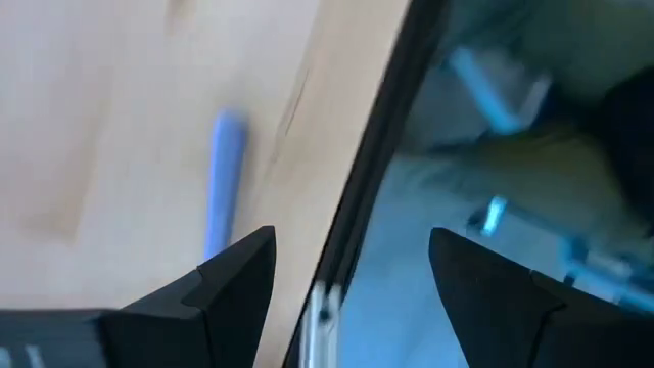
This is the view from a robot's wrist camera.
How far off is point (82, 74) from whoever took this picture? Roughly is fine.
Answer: 17 centimetres.
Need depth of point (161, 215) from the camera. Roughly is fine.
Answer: 20 centimetres.
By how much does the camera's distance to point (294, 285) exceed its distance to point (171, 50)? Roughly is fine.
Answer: 5 centimetres.
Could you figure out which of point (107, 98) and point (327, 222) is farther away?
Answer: Point (327, 222).
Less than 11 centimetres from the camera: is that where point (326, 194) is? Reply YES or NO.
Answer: NO.
